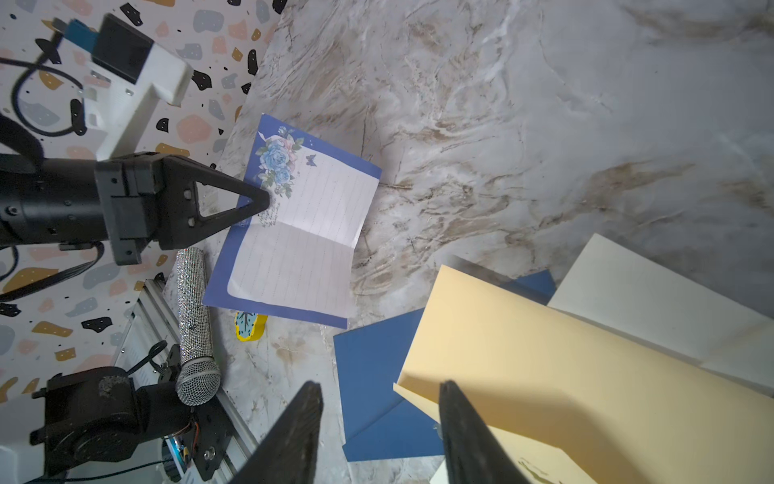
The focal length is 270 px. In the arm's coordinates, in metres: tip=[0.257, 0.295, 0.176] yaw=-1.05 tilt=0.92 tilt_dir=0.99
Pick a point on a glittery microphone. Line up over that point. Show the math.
Glittery microphone: pixel (197, 387)
Where the gripper would land: (476, 365)
Offset right in the picture ≈ -0.347 m
Offset up in the picture ≈ -0.041 m
Picture right, in the arm's axes = (cos(yaw), sin(yaw)) = (cos(-1.05), sin(-1.05)) = (0.498, -0.867)
Picture up, in the arm's axes = (-sin(yaw), cos(yaw)) = (0.867, 0.498)
Move = offset right × picture right + offset up × picture up = -0.347 × (0.498, -0.867) + (-0.041) × (0.867, 0.498) = (-0.208, 0.280) m
New position = tip + move = (0.257, 0.295) + (-0.208, 0.280) = (0.049, 0.575) m
Distance to move = √((-0.208)² + 0.280²) = 0.349 m
Already lined up (within 0.02 m)? 0.349 ≥ 0.02, so no
